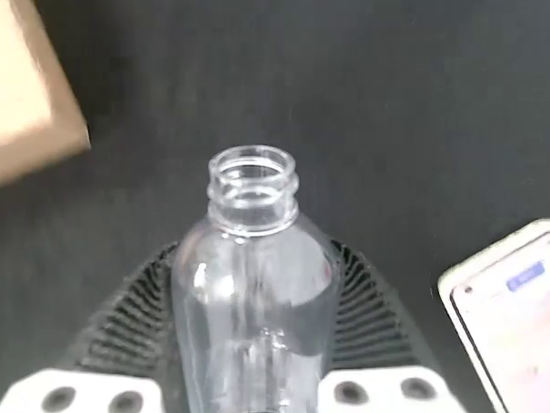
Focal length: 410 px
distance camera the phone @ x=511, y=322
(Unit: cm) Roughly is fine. 23 cm
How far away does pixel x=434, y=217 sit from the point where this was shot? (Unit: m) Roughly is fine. 0.22 m
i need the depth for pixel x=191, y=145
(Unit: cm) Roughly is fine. 21 cm
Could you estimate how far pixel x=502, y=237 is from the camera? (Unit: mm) 229 mm
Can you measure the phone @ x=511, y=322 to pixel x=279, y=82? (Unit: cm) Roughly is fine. 18 cm
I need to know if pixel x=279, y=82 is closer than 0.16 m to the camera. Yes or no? no
